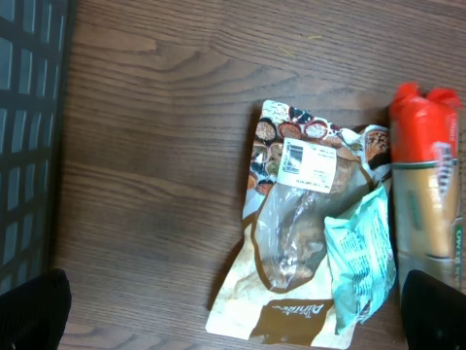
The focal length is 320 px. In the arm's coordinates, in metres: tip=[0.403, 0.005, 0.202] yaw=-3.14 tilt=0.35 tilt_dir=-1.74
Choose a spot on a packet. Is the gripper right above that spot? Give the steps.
Packet: pixel (360, 254)
Spot straight below the gripper: (217, 187)
Gap right in the picture ≈ 0.124 m
Gap up in the picture ≈ -0.052 m
Picture right, in the arm's axes = (cos(yaw), sin(yaw)) = (cos(-3.14), sin(-3.14)) = (-1.000, -0.002)
Picture up, in the arm's axes = (-sin(yaw), cos(yaw)) = (0.002, -1.000)
Move = gap right · picture right + gap up · picture up = 0.124 · (-1.000, -0.002) + (-0.052) · (0.002, -1.000) = (-0.124, 0.052) m
Target = tip + move = (0.403, 0.005) + (-0.124, 0.052) = (0.279, 0.057) m
Distance to move = √((-0.124)² + 0.052²) = 0.134 m
Lined up (within 0.02 m)? 0.134 ≥ 0.02, so no
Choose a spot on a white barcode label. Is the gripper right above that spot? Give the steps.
White barcode label: pixel (306, 171)
Spot straight below the gripper: (217, 187)
Gap right in the picture ≈ 0.076 m
Gap up in the picture ≈ 0.019 m
Picture right, in the arm's axes = (cos(yaw), sin(yaw)) = (cos(-3.14), sin(-3.14)) = (-1.000, -0.002)
Picture up, in the arm's axes = (-sin(yaw), cos(yaw)) = (0.002, -1.000)
Move = gap right · picture right + gap up · picture up = 0.076 · (-1.000, -0.002) + 0.019 · (0.002, -1.000) = (-0.076, -0.019) m
Target = tip + move = (0.403, 0.005) + (-0.076, -0.019) = (0.327, -0.014) m
Distance to move = √((-0.076)² + (-0.019)²) = 0.078 m
Lined up (within 0.02 m)? 0.078 ≥ 0.02, so no
